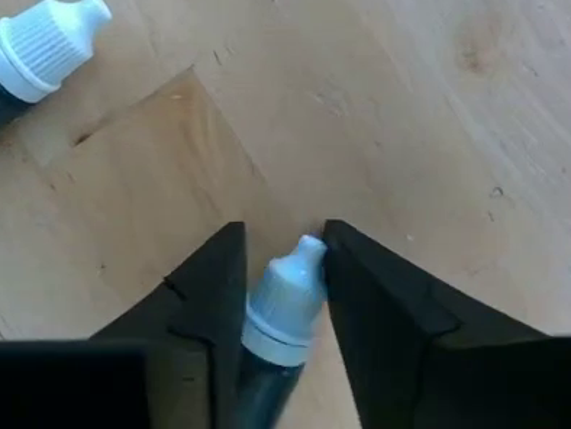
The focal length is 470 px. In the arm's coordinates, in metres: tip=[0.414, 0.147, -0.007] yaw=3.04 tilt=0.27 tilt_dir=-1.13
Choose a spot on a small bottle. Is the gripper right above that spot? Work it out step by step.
Small bottle: pixel (278, 313)
Spot straight below the gripper: (295, 245)
Offset right in the image ~ -0.003 m
Offset up in the image ~ -0.010 m
Image right, in the arm's axes = (cos(yaw), sin(yaw)) = (cos(3.04), sin(3.04)) = (-0.995, 0.101)
Image up, in the arm's axes = (-sin(yaw), cos(yaw)) = (-0.101, -0.995)
Move = offset right * image right + offset up * image up = -0.003 * (-0.995, 0.101) + (-0.010) * (-0.101, -0.995) = (0.004, 0.010) m
Target = tip + move = (0.414, 0.147) + (0.004, 0.010) = (0.418, 0.157) m
Distance to move = sqrt(0.004**2 + 0.010**2) = 0.011 m
Lined up (within 0.02 m)? 0.011 < 0.02, so yes
